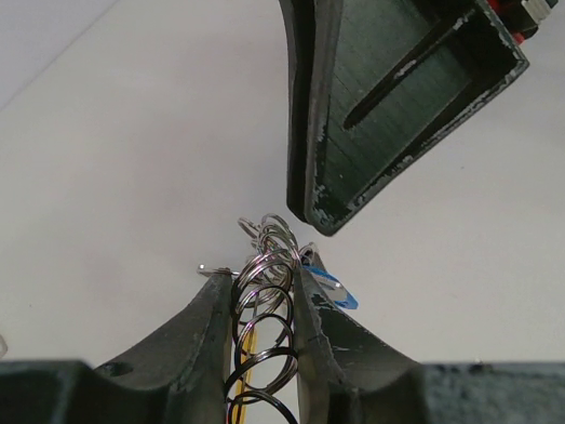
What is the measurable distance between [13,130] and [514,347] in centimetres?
58.3

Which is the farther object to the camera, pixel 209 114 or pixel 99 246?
pixel 209 114

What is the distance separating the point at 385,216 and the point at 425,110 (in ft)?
0.710

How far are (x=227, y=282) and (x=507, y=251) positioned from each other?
259 mm

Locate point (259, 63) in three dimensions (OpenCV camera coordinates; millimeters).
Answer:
(-25, -163, 516)

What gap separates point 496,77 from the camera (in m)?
0.146

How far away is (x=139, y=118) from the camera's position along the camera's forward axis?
0.516 m

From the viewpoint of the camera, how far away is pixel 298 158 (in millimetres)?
172

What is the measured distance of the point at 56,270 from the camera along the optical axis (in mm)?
419

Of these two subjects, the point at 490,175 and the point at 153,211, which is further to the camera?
the point at 153,211

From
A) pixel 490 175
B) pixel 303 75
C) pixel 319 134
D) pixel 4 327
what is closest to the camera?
pixel 319 134

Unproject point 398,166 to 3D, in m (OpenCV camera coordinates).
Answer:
(0.037, -0.015, 0.152)

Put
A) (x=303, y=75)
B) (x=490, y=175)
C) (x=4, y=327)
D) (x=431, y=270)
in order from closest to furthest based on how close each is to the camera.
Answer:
(x=303, y=75)
(x=431, y=270)
(x=490, y=175)
(x=4, y=327)

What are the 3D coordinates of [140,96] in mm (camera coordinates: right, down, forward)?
(-164, -133, 538)

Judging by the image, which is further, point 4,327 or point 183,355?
point 4,327

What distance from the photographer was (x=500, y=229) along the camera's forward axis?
0.334 metres

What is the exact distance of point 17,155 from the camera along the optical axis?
21.11 inches

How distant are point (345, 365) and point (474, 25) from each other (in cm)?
11.6

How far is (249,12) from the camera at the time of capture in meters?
0.580

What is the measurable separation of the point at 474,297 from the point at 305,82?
212 millimetres

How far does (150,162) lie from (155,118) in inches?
2.59

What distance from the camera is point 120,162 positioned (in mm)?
481

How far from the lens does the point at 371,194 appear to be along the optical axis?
0.154 metres
